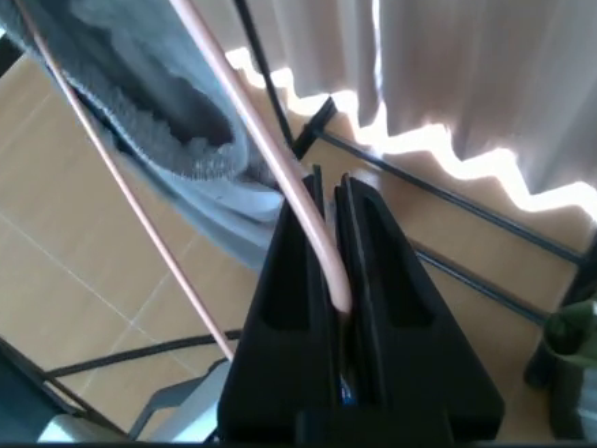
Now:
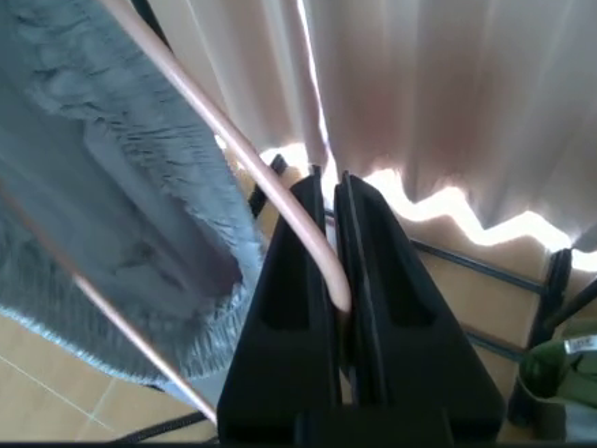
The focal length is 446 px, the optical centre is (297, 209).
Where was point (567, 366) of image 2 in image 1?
[593, 328]
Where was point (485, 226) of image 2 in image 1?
[533, 192]
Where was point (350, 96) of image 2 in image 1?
[412, 41]
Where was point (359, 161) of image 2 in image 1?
[410, 112]
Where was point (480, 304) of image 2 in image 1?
[514, 268]
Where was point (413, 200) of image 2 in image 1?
[461, 158]
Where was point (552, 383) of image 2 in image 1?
[575, 342]
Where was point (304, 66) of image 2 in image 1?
[368, 6]
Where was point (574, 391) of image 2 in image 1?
[596, 350]
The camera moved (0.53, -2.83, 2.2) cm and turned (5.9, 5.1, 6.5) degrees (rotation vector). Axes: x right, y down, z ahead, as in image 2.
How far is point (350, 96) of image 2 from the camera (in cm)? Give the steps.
Same point in image 1: (412, 41)
Lens distortion: small
Corrected for the turn = (412, 41) rotated by (-5.9, -5.1, -6.5) degrees = (351, 85)
Shift in y = 85 - 96 = -11 px
Pixels from centre = 85 - 209 = -124 px
Depth = (focal length * move down - pixels from centre * move ahead) / shift = (446 * (-2.83) - (-124) * 2.2) / (-11) = (-1262.18 - (-272.8)) / (-11) = -989.38 / (-11) = 89.9 cm
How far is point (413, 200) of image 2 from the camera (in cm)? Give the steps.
Same point in image 1: (461, 158)
Lens distortion: small
Corrected for the turn = (461, 158) rotated by (-5.9, -5.1, -6.5) degrees = (412, 189)
Shift in y = 189 - 200 = -11 px
Pixels from centre = 189 - 209 = -20 px
Depth = (focal length * move down - pixels from centre * move ahead) / shift = (446 * (-2.83) - (-20) * 2.2) / (-11) = (-1262.18 - (-44)) / (-11) = -1218.18 / (-11) = 110.7 cm
